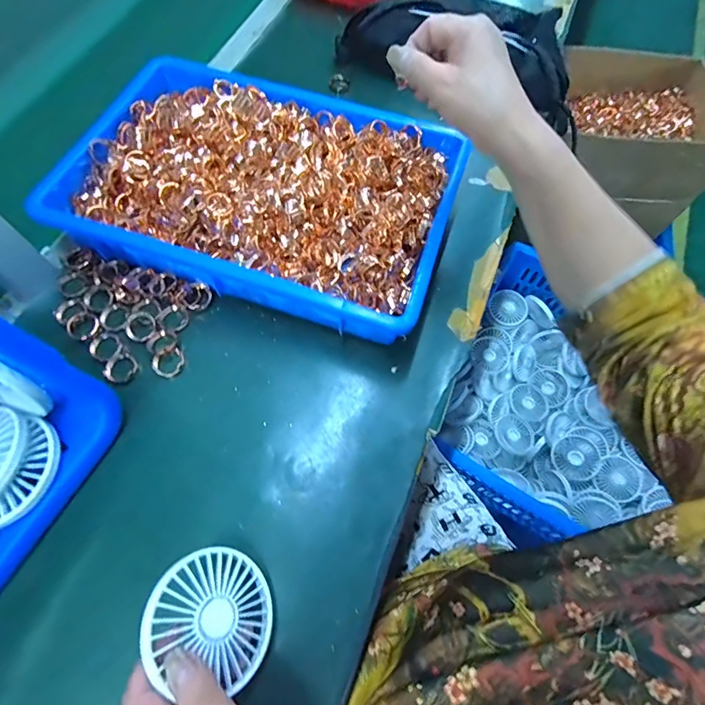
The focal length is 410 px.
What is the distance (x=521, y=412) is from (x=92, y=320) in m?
0.819

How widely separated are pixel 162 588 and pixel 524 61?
2.135 feet

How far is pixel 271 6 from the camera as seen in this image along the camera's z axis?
60.8 cm

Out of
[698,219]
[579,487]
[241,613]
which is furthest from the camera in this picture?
[698,219]

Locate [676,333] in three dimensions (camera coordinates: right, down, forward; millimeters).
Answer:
(229, -13, 291)

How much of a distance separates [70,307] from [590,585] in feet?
1.534

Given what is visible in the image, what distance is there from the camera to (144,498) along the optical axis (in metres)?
0.370

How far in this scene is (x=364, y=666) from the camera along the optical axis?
337 millimetres

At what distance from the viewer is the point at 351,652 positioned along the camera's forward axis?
304 millimetres

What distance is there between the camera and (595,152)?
0.834 metres

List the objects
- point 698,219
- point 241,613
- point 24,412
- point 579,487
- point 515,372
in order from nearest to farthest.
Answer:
point 241,613 < point 24,412 < point 579,487 < point 515,372 < point 698,219

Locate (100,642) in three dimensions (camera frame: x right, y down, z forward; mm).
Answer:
(-207, 239, 339)

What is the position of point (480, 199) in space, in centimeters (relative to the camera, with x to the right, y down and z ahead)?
(15.1, -18.0, 48.5)

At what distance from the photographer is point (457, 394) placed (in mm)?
886

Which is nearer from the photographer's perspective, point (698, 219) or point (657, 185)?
point (657, 185)

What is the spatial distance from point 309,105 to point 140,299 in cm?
27.1

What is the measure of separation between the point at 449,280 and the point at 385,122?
0.181 meters

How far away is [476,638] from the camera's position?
0.816 feet

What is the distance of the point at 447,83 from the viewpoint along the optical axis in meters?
0.300

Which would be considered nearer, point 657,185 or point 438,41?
point 438,41

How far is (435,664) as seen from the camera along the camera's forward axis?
0.835ft

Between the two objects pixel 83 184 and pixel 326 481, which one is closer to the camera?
pixel 326 481

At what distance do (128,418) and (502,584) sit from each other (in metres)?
0.326
